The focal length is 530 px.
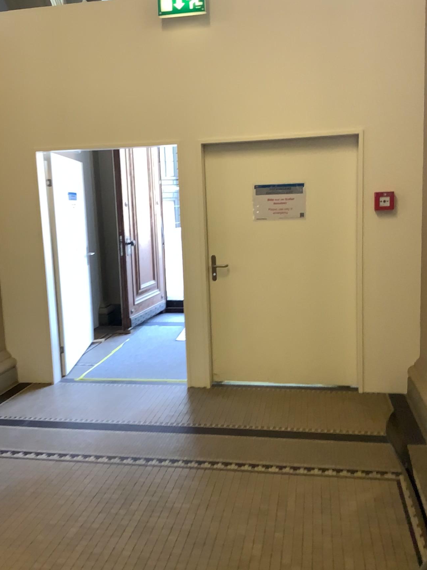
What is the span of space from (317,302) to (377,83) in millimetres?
1709

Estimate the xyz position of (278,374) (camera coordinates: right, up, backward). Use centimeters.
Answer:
(54, -74, -441)

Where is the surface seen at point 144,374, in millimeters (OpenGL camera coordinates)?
(-626, -808, -4810)

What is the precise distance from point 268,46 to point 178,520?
128 inches

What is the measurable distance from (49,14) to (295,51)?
6.60 feet

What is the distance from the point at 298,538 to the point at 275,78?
309 centimetres

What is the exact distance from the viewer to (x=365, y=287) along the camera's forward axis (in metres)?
4.04

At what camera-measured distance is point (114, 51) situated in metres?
4.12

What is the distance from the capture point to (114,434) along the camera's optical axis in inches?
139

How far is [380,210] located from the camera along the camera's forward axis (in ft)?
12.9

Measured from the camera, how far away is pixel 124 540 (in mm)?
2461

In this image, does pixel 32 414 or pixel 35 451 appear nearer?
pixel 35 451

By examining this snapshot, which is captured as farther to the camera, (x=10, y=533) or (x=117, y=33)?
(x=117, y=33)

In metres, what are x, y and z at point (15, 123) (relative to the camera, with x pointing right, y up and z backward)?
(-1.66, 1.35, -4.38)

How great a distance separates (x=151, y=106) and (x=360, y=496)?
10.2ft

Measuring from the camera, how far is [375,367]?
4.14 metres

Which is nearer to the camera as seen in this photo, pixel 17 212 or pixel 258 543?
pixel 258 543

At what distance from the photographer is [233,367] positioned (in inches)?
176

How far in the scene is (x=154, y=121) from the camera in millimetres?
4139

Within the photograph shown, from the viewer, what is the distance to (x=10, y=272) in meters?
4.61

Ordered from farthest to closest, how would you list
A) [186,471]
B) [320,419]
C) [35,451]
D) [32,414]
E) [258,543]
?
1. [32,414]
2. [320,419]
3. [35,451]
4. [186,471]
5. [258,543]

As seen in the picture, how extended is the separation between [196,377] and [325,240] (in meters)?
1.54

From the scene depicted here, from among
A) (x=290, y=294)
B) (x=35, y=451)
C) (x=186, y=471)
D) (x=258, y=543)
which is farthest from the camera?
(x=290, y=294)
